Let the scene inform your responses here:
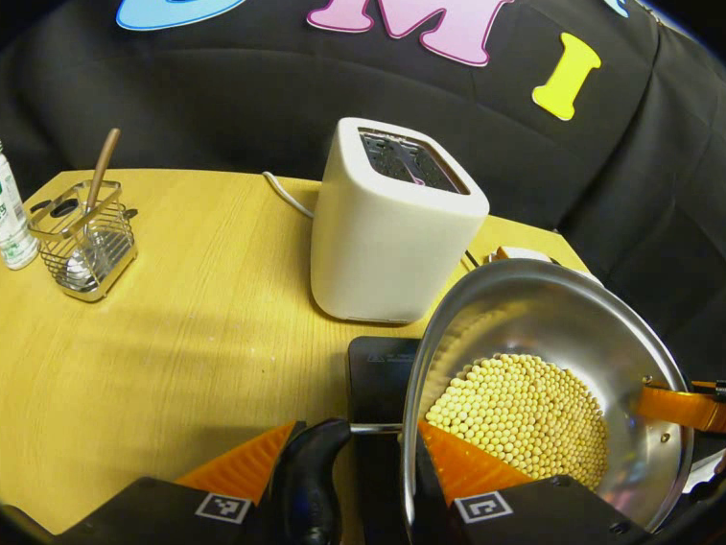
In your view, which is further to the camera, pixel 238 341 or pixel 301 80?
pixel 301 80

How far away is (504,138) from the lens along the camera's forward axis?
0.600 meters

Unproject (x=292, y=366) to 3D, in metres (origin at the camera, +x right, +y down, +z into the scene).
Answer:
(-0.062, 0.092, 0.256)

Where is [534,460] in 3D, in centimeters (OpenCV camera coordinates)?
(11.0, 13.3, 13.8)

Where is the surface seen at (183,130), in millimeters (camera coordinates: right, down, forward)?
(-351, -323, 476)

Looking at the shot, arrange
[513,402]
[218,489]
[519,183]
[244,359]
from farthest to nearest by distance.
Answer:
1. [519,183]
2. [244,359]
3. [513,402]
4. [218,489]

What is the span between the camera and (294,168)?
1.983 feet

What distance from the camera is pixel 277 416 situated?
8.43 inches

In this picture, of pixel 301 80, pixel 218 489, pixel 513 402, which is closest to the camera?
pixel 218 489

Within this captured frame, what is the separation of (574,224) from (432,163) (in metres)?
0.817

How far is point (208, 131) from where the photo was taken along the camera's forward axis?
497mm

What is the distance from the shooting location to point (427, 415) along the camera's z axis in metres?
0.155

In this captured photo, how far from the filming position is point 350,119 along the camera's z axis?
329 millimetres

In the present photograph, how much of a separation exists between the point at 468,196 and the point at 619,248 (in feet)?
2.778

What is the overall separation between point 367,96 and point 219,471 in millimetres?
631

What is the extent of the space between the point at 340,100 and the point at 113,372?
590mm

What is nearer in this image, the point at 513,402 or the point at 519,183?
the point at 513,402

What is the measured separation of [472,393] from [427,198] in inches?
5.95

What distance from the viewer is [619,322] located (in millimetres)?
191

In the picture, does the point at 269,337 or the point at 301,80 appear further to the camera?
the point at 301,80

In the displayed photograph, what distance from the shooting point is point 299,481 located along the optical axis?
8.1 centimetres

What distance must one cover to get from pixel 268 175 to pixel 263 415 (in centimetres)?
42.2

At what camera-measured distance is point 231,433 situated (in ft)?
0.628
